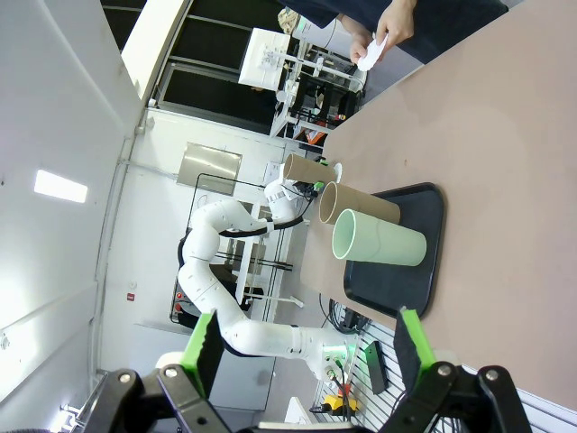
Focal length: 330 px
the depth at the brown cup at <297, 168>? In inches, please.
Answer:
40.6
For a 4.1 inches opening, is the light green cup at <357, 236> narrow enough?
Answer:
yes
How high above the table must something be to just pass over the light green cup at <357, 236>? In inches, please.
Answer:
6.5
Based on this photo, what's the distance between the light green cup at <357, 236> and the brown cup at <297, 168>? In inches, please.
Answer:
22.4
